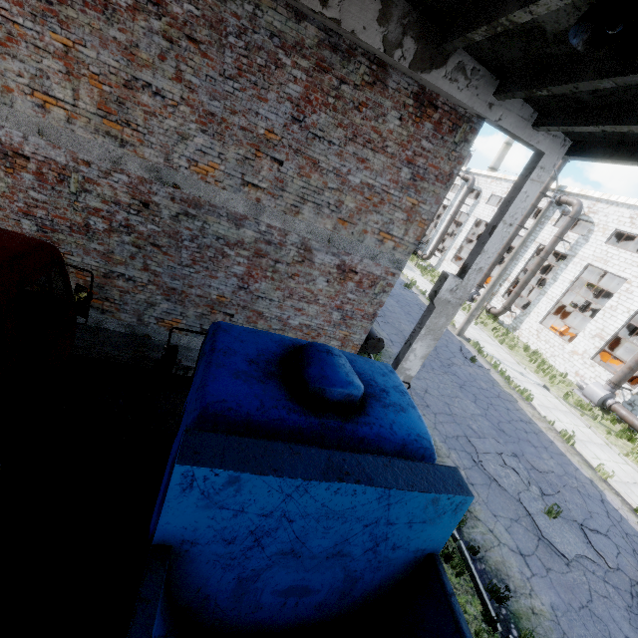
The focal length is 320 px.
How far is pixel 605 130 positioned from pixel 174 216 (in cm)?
716

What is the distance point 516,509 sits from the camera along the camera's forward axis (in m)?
8.77

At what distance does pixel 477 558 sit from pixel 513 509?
2.56 meters

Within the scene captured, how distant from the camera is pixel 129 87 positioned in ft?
17.0

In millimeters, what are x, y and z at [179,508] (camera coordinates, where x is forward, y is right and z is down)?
(2412, -1052, 1436)

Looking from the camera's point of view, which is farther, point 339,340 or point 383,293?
point 339,340

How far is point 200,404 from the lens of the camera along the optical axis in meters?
2.89

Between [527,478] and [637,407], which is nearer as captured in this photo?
[527,478]

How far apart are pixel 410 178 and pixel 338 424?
17.7 ft

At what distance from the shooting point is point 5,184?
220 inches

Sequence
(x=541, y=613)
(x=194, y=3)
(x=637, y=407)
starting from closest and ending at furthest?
(x=194, y=3)
(x=541, y=613)
(x=637, y=407)

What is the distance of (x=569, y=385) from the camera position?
1994 centimetres

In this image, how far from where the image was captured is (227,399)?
303cm

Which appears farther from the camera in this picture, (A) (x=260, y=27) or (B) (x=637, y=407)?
(B) (x=637, y=407)

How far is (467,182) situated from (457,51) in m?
36.9

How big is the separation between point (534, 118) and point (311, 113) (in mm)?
3952

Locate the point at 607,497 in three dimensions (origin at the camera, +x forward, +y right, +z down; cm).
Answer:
(1103, 998, 619)

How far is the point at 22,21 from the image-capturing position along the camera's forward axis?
4.62m

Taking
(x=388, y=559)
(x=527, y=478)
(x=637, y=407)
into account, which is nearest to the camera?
(x=388, y=559)

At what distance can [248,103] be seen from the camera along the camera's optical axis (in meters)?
5.52

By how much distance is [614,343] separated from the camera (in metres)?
31.2

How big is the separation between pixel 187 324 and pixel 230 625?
570 centimetres

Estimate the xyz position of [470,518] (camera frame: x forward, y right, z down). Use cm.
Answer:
(786, 372, 492)
